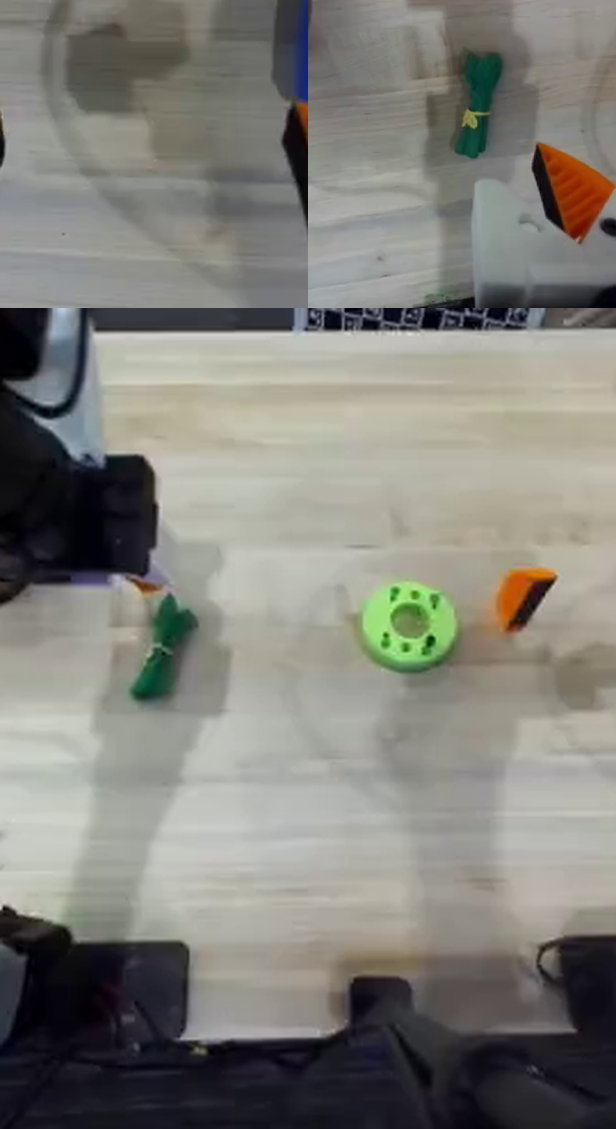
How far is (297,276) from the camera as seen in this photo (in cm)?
39.7

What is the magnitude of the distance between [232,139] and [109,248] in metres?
0.107

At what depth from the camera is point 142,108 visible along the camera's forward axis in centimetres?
36.1

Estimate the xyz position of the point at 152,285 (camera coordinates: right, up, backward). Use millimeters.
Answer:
(-1, -86, -401)

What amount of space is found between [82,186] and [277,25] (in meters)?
0.155

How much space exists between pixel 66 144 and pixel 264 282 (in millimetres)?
157

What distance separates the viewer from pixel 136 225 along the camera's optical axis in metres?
0.387

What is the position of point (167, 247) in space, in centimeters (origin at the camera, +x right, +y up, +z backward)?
(0.8, -5.9, -39.2)

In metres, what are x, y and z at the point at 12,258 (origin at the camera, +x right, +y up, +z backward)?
(-0.093, -0.068, -0.397)

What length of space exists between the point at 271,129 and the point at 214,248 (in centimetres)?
8.6

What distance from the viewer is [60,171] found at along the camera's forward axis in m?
0.376

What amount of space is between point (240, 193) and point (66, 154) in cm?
11.1

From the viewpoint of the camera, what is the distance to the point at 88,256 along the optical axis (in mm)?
395

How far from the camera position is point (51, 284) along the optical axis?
40.3 centimetres

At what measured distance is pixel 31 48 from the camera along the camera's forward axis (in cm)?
35.0

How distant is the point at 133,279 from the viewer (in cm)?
40.0

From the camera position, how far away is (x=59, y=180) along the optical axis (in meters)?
0.378

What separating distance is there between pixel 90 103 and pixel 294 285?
0.177m
